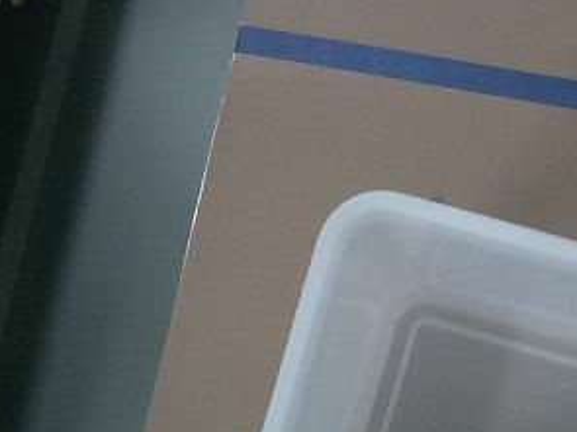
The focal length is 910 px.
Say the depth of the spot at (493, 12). Depth: 12 inches.
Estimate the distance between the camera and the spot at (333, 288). I'd estimate 9 inches.
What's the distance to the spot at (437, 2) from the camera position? It's roughly 12 inches from the lens.
